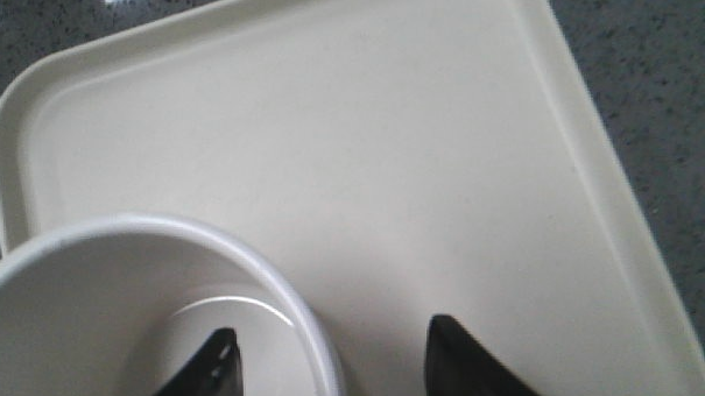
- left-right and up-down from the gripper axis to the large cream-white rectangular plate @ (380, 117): right by 1.7 cm, up by 2.5 cm
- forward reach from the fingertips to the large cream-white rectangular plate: 12.8 cm
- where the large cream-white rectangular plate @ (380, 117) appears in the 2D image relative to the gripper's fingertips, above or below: above
